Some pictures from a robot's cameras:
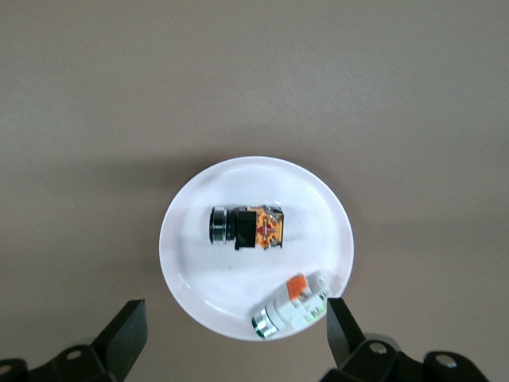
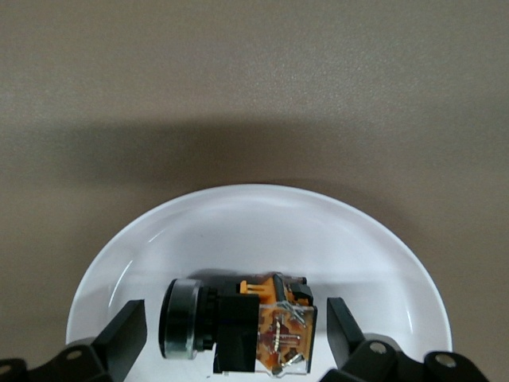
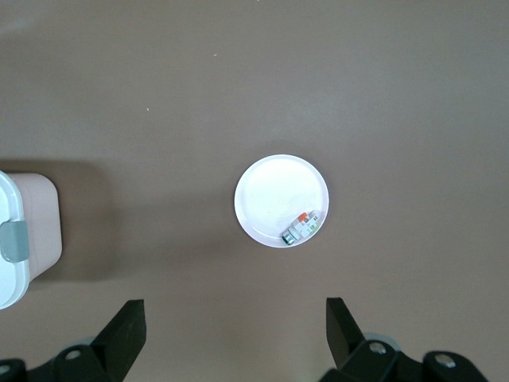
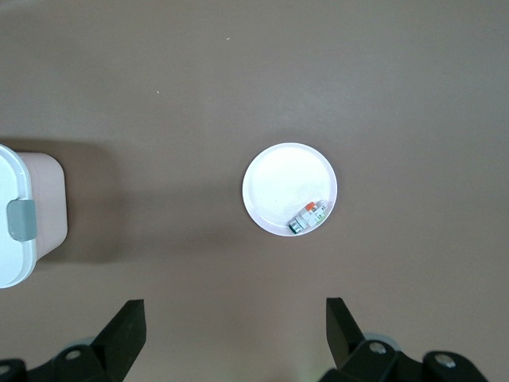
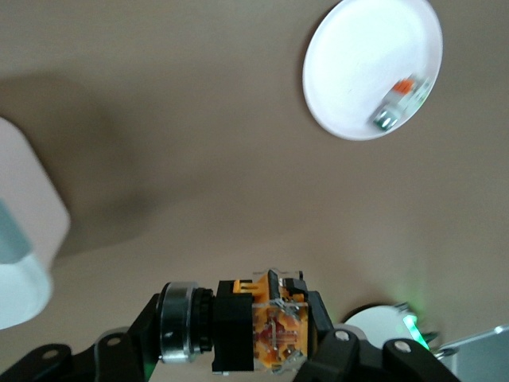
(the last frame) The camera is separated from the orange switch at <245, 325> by 13cm.
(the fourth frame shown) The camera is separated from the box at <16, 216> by 47cm.
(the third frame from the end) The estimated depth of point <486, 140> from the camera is 59cm.
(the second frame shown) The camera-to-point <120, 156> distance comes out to 14cm.
